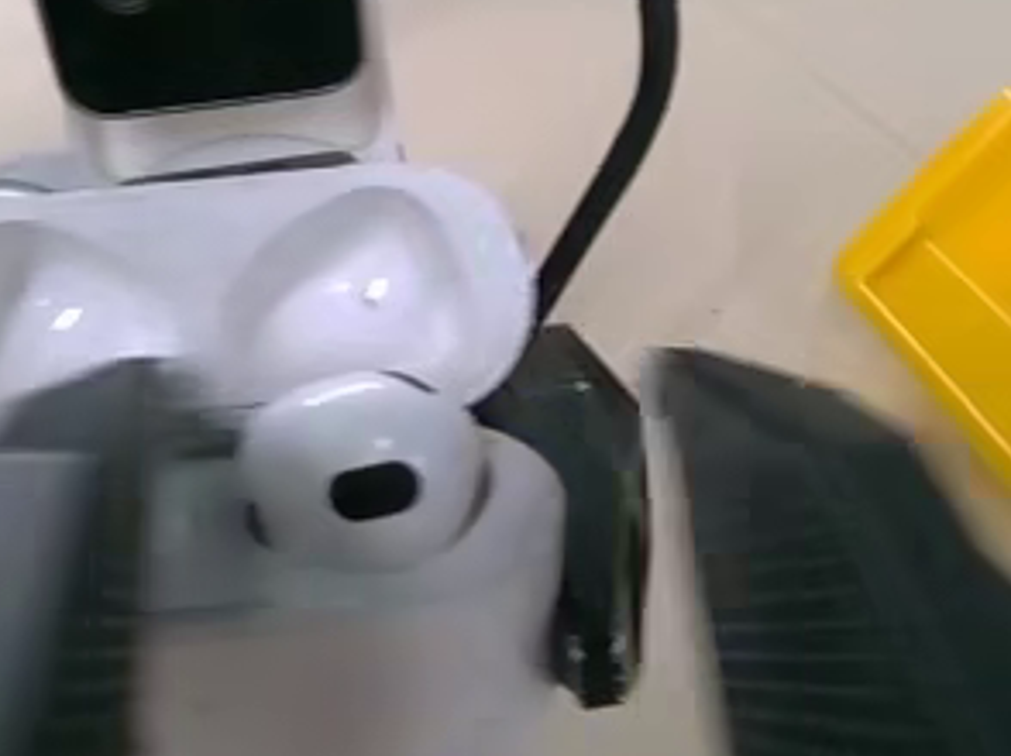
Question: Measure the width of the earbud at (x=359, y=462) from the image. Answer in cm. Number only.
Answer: 1.9

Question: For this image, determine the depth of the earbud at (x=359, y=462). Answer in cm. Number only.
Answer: 10.3

